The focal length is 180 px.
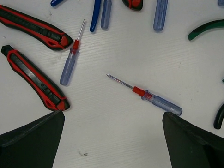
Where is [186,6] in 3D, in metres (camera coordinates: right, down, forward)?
(0.142, -0.146, 0.343)

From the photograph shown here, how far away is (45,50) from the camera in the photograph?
346 millimetres

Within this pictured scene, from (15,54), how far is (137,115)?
249mm

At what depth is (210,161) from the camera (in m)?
0.070

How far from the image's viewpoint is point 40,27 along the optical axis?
1.086 feet

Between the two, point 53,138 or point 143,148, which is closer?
point 53,138

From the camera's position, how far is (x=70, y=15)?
1.134 ft

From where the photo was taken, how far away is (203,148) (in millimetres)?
76

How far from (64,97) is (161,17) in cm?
22.8

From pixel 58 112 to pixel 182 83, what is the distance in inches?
10.60

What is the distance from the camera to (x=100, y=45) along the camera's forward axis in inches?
13.58

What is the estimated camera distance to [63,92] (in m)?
0.345

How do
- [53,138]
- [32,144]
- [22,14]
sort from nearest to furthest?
[32,144]
[53,138]
[22,14]

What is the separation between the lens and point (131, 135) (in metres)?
0.343

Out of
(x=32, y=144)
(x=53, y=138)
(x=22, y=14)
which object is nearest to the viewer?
(x=32, y=144)

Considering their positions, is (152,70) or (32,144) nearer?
(32,144)

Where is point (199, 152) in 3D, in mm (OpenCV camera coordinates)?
(41, 32, 80)

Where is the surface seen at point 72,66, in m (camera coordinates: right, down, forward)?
(-0.072, -0.032, 0.339)

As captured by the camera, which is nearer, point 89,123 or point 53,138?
point 53,138

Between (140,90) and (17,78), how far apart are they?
0.231 m

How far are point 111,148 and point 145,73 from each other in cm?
15.9

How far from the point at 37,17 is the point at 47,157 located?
11.87 inches

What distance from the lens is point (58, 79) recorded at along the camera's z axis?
1.133 ft
